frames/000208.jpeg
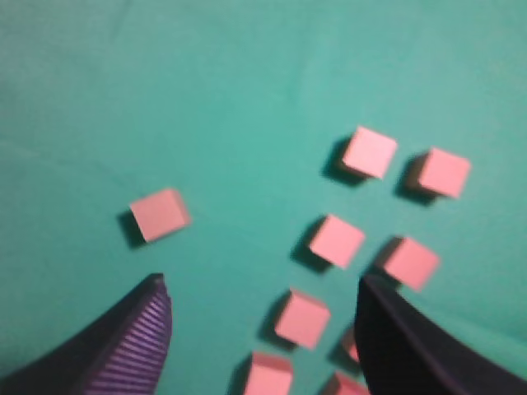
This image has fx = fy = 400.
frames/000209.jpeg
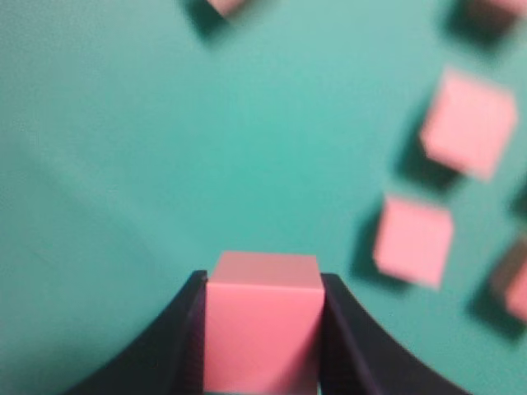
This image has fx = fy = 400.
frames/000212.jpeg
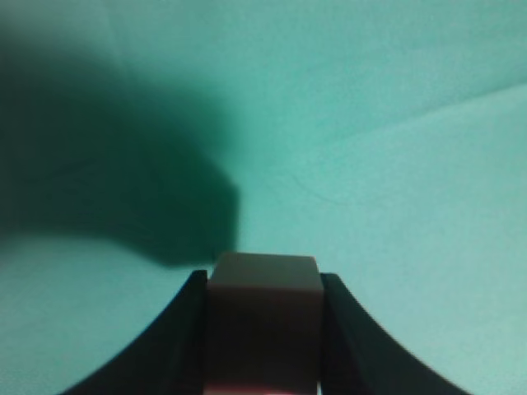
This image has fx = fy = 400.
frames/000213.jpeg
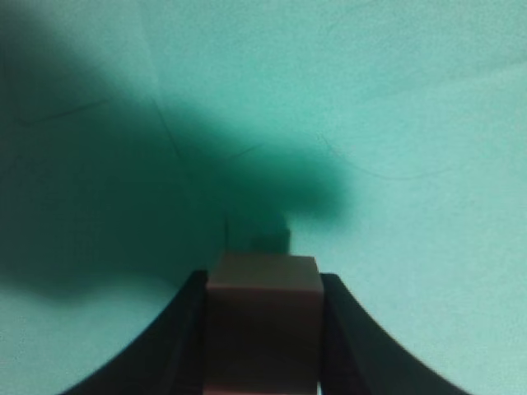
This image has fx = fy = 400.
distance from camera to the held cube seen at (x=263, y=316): 10 cm
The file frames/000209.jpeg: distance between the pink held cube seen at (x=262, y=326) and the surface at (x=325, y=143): 13 cm
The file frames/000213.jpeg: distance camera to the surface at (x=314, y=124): 14 cm
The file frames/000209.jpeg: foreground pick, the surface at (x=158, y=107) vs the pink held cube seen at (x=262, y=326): The pink held cube seen at (x=262, y=326)
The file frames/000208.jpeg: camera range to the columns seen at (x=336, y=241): 29 cm
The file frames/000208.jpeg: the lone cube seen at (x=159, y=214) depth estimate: 29 cm
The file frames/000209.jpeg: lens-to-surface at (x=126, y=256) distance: 26 cm
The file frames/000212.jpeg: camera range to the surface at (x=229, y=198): 16 cm
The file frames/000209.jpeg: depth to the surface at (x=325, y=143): 22 cm
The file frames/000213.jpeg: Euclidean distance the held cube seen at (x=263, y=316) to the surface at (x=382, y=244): 6 cm
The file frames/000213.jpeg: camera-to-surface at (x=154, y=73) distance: 13 cm
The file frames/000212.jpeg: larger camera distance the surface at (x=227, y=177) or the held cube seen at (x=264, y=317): The surface at (x=227, y=177)
